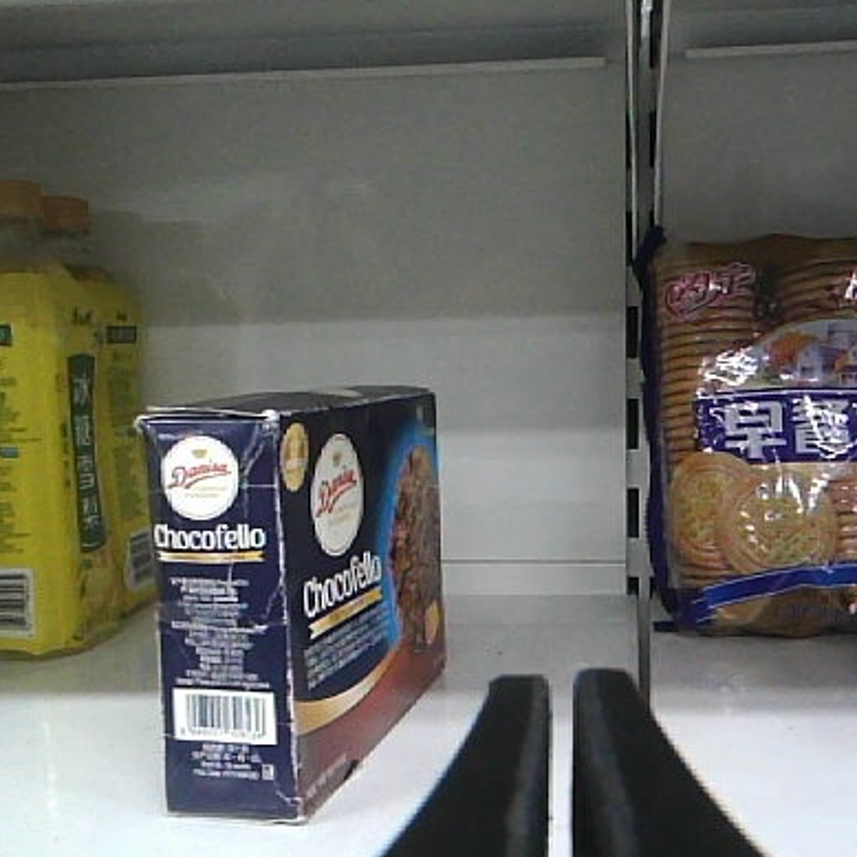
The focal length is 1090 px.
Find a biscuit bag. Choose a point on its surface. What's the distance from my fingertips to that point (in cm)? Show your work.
Where the fingertips would meet: pixel (554, 757), depth ≈ 12.0 cm
Biscuit bag: pixel (847, 437), depth ≈ 48.5 cm
Forward = object depth − fingertip depth = 48.5 − 12.0 = 36.5 cm
Right of the fingertips ≈ 13.0 cm
Down from the fingertips ≈ -5.2 cm
Distance = √(forward² + right² + down²) = √(36.5² + 13.0² + (-5.2)²) = 39.1 cm
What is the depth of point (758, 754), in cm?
35.5
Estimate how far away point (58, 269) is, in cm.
50.8
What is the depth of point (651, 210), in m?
0.54
